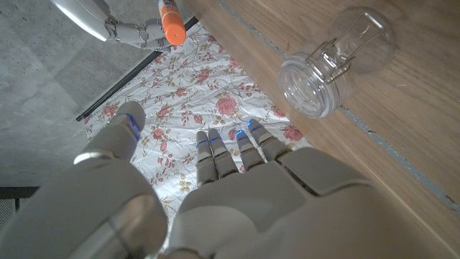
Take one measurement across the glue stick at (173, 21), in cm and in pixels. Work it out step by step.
Actual size: about 2.4 cm
Edges: (162, 25), (181, 19)
Size in pixels = sqrt((181 - 162)^2 + (25 - 19)^2) = 20 px
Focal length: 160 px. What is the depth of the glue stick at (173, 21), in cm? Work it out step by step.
Distance = focal length * actual size / size in pixels = 160 * 2.4 / 20 = 19.2 cm
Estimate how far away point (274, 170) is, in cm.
6.7
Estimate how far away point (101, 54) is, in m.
0.811
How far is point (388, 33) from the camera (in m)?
0.148
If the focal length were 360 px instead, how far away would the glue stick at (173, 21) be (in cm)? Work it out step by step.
Distance = focal length * actual size / size in pixels = 360 * 2.4 / 20 = 43.2 cm
